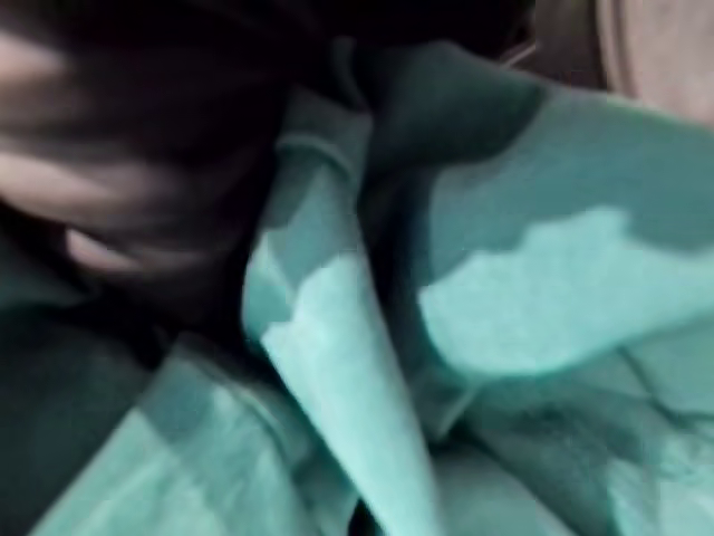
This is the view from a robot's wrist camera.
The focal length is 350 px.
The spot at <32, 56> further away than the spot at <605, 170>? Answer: No
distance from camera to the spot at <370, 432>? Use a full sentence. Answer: The spot at <370, 432> is at a depth of 60 millimetres.
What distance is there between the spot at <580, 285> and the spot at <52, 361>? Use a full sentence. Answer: The real-world distance between the spot at <580, 285> and the spot at <52, 361> is approximately 113 millimetres.
